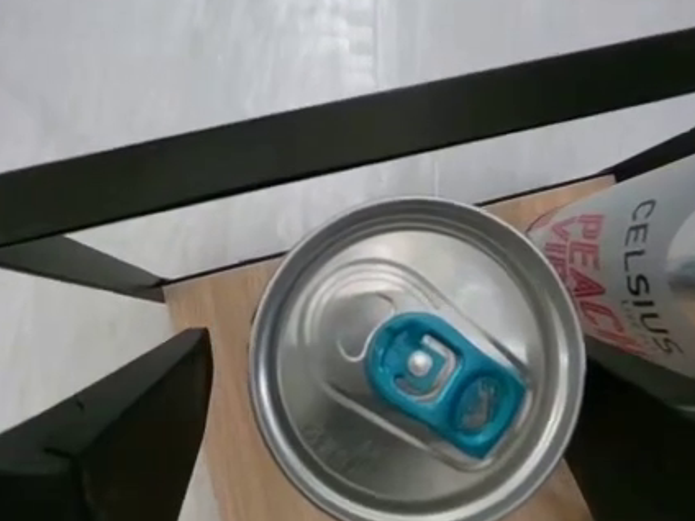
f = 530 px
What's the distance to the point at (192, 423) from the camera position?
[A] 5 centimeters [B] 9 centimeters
B
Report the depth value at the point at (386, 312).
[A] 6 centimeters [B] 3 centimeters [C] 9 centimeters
C
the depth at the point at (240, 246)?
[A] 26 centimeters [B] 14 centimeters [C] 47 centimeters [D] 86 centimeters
A
